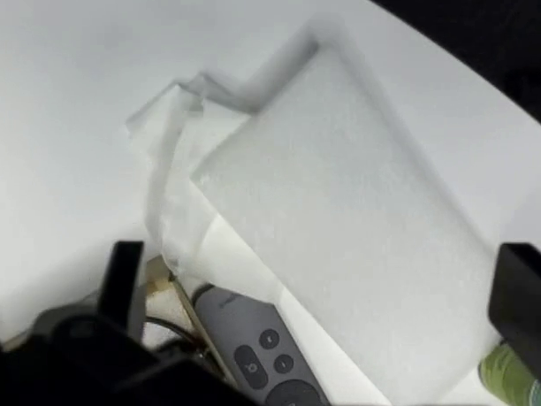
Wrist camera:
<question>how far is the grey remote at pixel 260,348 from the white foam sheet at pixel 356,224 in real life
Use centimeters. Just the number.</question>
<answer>9.9</answer>
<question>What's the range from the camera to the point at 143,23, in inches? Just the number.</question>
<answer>14.7</answer>
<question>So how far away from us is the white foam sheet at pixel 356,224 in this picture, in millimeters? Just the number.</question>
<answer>416</answer>
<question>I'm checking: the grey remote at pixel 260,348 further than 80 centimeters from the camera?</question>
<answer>no</answer>
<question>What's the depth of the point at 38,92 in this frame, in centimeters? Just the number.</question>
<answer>36.5</answer>
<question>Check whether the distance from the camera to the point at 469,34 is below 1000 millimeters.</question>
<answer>no</answer>
